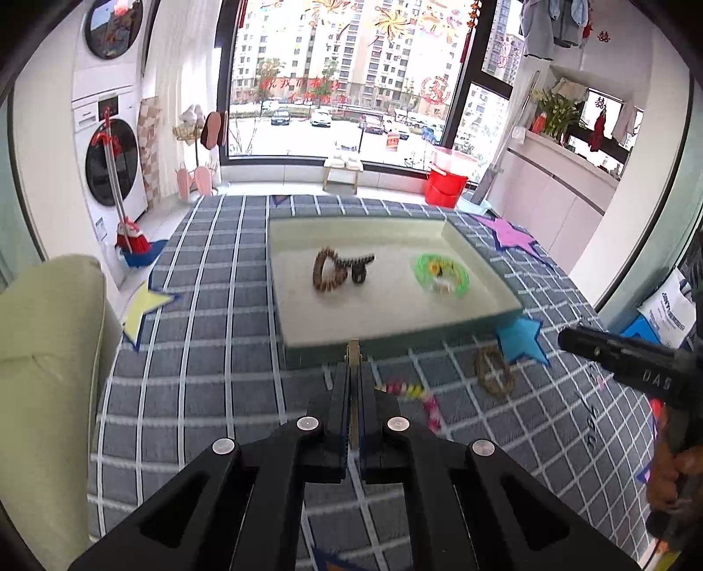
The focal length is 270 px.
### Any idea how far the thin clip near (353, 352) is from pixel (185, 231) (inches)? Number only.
13.9

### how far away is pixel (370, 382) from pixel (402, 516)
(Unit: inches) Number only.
5.4

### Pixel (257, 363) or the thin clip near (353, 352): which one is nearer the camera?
thin clip near (353, 352)

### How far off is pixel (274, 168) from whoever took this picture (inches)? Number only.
70.8

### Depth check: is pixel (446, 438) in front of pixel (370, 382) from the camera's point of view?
No.

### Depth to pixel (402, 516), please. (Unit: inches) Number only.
5.8

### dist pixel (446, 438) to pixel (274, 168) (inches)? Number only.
81.1

